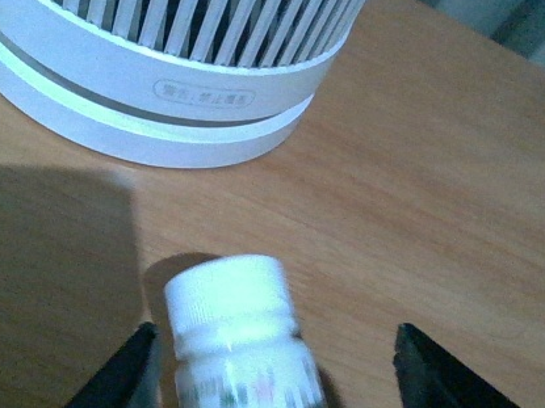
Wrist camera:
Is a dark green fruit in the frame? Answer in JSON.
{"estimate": false}

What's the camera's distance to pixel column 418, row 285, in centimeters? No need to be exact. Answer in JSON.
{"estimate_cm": 21}

